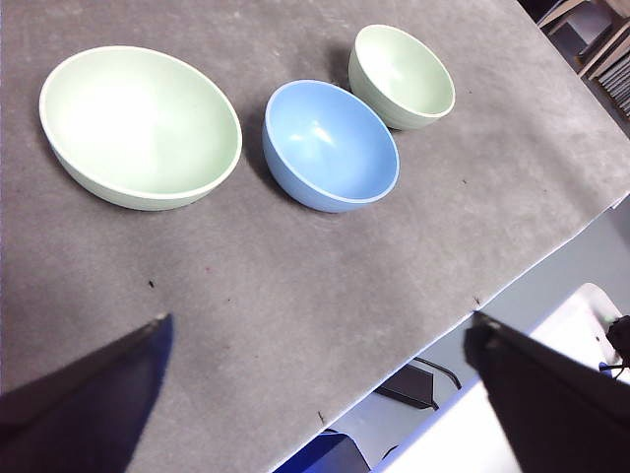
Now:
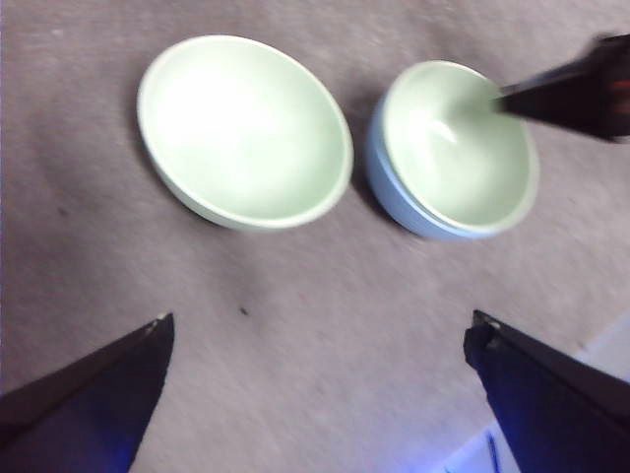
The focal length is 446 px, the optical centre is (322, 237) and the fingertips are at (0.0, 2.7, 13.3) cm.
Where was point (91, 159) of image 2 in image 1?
[2, 160]
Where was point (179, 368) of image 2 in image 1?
[88, 335]
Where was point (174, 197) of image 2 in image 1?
[80, 187]
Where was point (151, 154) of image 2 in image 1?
[55, 150]
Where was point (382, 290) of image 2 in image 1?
[286, 260]
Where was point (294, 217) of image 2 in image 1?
[198, 189]
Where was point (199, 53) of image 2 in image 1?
[96, 61]
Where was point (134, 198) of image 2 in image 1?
[42, 191]
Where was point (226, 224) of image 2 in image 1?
[133, 204]
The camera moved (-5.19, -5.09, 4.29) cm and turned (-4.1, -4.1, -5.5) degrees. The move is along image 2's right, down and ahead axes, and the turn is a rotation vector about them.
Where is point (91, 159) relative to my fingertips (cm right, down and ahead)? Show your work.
In image 1: (2, 160)
Lens distortion: small
With the camera's turn undone = (2, 160) rotated by (4.1, 4.1, 5.5) degrees = (53, 103)
Shift in y = 103 - 159 = -56 px
Pixels from centre = 103 - 237 = -134 px
Depth = (focal length * move down - pixels from centre * move ahead) / shift = (446 * (-5.09) - (-134) * 4.29) / (-56) = (-2270.14 - (-574.86)) / (-56) = -1695.28 / (-56) = 30.3 cm
Right of the camera = (x - centre x) * depth / focal length = (91 - 322) * 30.3 / 446 = -15.7 cm
Down from the camera = (y - centre y) * depth / focal length = (159 - 237) * 30.3 / 446 = -5.3 cm
From the fingertips = (right, down, depth) - fingertips = (-15.7, -5.3, 30.3) - (0.0, 2.7, 13.3) = (-15.7, -8.0, 17.0) cm
Between the fingers? no
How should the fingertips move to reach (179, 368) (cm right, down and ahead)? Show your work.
In image 1: (88, 335)
Lens distortion: small
With the camera's turn undone = (88, 335) rotated by (4.1, 4.1, 5.5) degrees = (123, 279)
Shift in y = 279 - 368 = -89 px
Pixels from centre = 279 - 237 = 42 px
Depth = (focal length * move down - pixels from centre * move ahead) / shift = (446 * (-5.09) - 42 * 4.29) / (-89) = (-2270.14 - 180.18) / (-89) = -2450.32 / (-89) = 27.5 cm
Right of the camera = (x - centre x) * depth / focal length = (179 - 322) * 27.5 / 446 = -8.8 cm
Down from the camera = (y - centre y) * depth / focal length = (368 - 237) * 27.5 / 446 = 8.1 cm
From the fingertips = (right, down, depth) - fingertips = (-8.8, 8.1, 27.5) - (0.0, 2.7, 13.3) = (-8.8, 5.4, 14.2) cm
Between the fingers? no
